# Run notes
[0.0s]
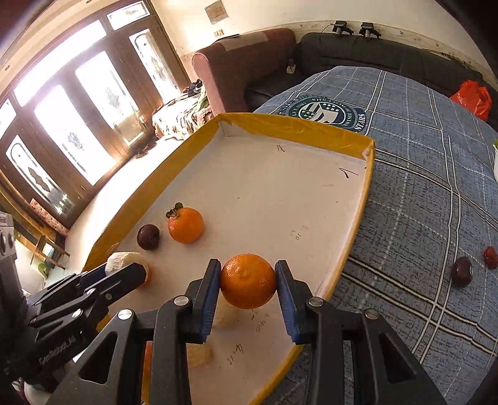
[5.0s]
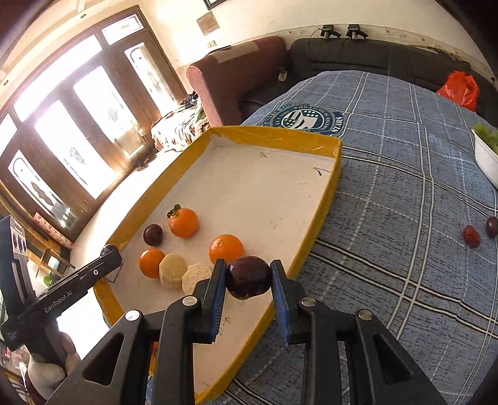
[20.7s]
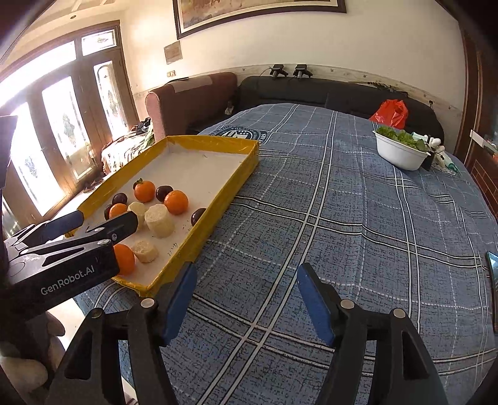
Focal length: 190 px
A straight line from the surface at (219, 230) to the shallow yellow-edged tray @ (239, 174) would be 0.09 m long.
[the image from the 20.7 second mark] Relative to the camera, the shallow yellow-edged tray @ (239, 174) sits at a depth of 0.27 m.
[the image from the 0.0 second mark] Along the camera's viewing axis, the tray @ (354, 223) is 0.12 m out.
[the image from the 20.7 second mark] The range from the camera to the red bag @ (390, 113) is 0.72 m.
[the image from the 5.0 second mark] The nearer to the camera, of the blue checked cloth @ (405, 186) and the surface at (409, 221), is the surface at (409, 221).
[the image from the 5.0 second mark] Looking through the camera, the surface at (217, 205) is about 0.24 m away.
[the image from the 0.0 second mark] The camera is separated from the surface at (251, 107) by 1.23 m.
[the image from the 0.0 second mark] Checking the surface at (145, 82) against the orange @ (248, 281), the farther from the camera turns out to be the surface at (145, 82).
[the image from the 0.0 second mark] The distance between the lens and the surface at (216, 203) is 0.22 m.
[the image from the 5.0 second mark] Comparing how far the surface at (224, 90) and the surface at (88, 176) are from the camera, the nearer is the surface at (224, 90).
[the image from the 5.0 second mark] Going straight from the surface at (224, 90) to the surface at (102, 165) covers 2.24 m.
